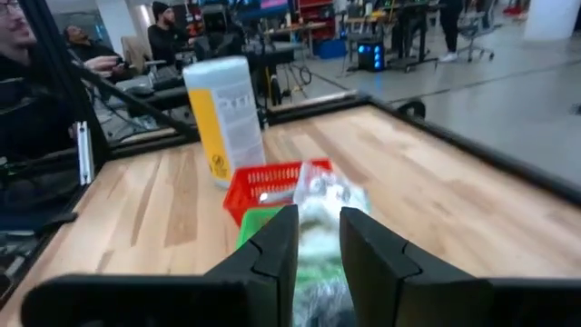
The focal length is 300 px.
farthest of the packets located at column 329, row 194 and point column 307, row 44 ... point column 307, row 44
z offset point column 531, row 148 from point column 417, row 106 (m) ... 1.45
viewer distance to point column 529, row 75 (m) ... 3.71
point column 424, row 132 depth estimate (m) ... 0.65
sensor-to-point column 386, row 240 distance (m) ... 0.08
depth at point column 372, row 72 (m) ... 4.96
